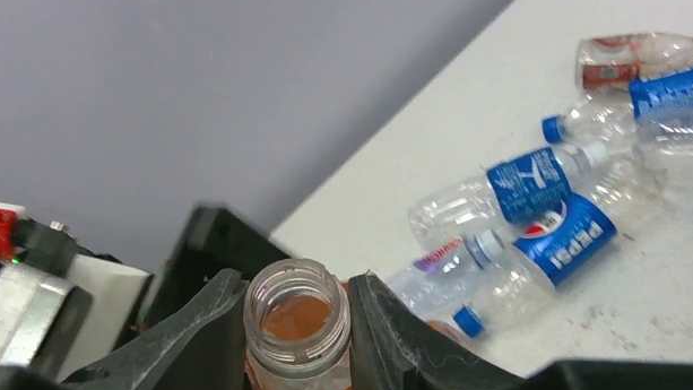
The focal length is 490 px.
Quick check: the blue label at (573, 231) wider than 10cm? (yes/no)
No
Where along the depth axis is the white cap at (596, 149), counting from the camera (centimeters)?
The depth is 49cm.
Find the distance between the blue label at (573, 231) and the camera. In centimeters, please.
About 45cm.
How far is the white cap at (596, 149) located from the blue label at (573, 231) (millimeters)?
Looks like 102mm.
